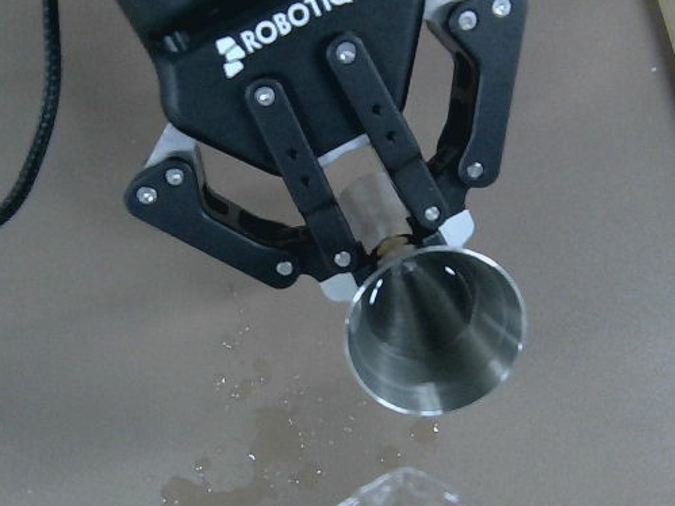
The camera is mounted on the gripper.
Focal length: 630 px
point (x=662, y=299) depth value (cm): 32.7
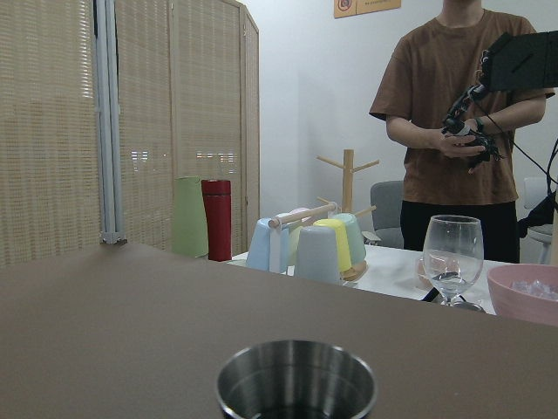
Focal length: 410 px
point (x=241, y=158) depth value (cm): 196.6
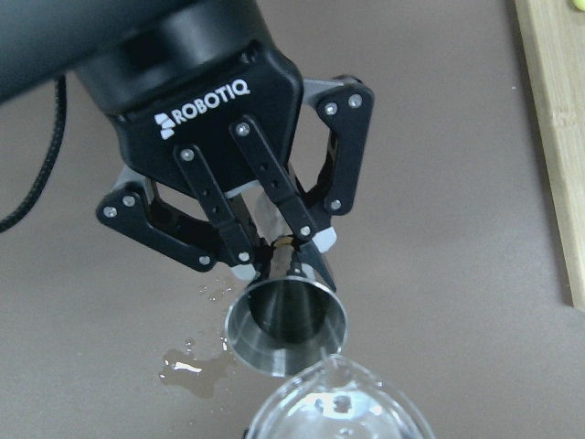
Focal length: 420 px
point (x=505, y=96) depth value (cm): 31.8
